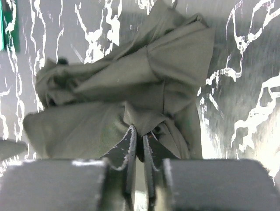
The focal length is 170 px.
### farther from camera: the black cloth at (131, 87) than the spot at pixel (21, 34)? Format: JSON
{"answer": false}

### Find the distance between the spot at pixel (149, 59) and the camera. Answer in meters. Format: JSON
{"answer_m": 0.186}

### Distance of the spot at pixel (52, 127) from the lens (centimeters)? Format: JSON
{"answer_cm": 22.0}

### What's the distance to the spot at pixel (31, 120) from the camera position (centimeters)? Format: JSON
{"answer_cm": 22.9}

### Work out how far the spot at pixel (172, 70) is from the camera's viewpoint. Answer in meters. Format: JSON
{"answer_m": 0.181}

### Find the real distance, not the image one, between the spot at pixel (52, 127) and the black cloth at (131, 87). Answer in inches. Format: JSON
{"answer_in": 4.6}

